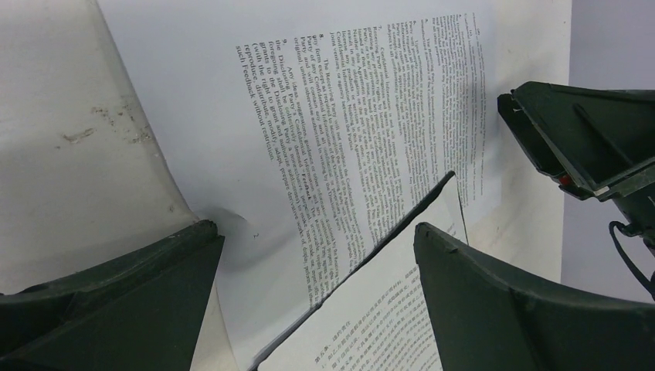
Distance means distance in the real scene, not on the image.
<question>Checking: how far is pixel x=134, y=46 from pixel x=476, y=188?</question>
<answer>around 286 mm</answer>
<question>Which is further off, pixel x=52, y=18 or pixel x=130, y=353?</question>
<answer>pixel x=52, y=18</answer>
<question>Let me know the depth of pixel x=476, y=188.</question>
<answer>around 309 mm</answer>
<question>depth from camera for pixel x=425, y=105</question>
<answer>around 239 mm</answer>
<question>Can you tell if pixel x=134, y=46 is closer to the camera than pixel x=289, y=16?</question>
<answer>yes</answer>
